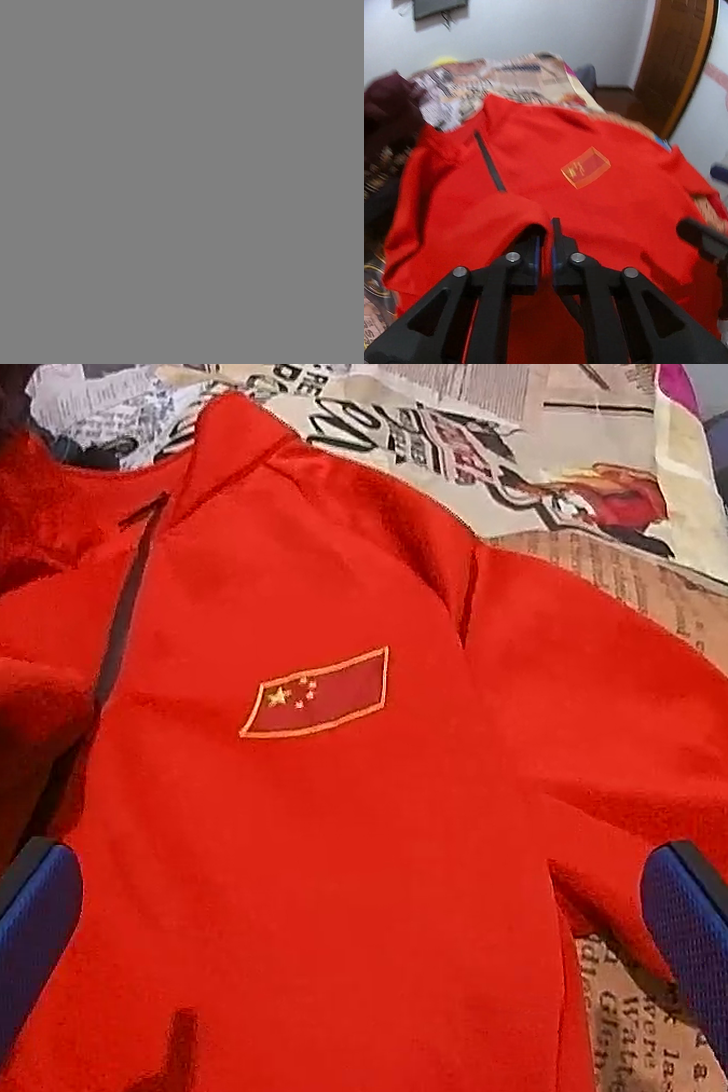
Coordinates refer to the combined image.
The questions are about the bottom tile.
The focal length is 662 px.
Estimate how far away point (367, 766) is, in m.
0.208
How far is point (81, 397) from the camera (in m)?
0.536
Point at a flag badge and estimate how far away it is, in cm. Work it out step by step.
Pixel: (318, 693)
Edges: (246, 720), (387, 678)
Size in pixels = √((387 − 246)² + (720 − 678)²) = 147 px
Actual size ≈ 5.6 cm
Distance from the camera = focal length × actual size ÷ size in pixels = 662 × 5.6 ÷ 147 = 25.2 cm
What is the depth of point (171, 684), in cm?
28.4
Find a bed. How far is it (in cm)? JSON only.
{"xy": [658, 456], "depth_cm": 59.6}
